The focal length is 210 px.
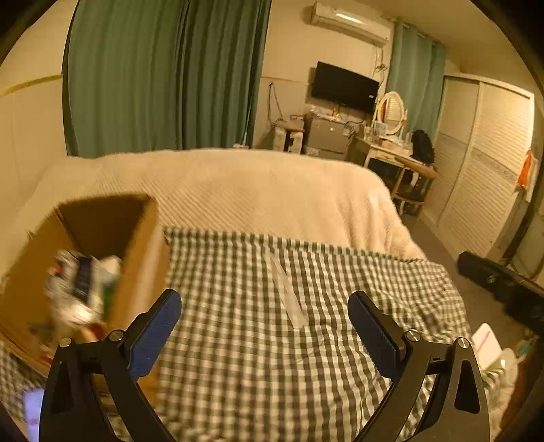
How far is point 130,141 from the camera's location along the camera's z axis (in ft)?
4.097

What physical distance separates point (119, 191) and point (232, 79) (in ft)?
6.493

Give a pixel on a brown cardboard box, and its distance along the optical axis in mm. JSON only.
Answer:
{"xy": [135, 265], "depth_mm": 187}

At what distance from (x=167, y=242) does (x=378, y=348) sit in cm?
33.2

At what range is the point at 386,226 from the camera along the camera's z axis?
51.2cm

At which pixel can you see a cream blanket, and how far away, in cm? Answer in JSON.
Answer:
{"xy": [237, 190], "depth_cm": 48.6}

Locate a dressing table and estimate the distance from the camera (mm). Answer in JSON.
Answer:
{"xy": [391, 149], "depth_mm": 1771}

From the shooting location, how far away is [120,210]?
27.2cm

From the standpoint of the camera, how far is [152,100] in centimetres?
137.7

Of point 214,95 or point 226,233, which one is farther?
point 214,95

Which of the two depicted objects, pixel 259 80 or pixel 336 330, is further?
pixel 259 80

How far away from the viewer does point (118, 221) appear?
0.281m

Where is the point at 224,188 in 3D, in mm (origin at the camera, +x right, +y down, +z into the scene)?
(-95, -103, 484)

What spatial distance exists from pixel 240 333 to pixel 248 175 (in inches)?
14.92

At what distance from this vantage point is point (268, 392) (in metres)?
0.209

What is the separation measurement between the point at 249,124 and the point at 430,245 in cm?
231.7

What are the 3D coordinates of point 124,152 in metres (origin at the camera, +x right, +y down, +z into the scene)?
(-1.028, -0.585, 1.202)

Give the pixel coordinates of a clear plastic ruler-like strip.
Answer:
[284,292]

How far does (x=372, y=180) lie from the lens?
648 mm

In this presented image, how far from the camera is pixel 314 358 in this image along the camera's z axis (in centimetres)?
25.6

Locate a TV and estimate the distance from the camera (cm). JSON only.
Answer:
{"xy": [345, 86], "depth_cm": 166.9}

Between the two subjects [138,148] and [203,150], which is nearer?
[203,150]

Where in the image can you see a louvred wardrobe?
(483, 163)
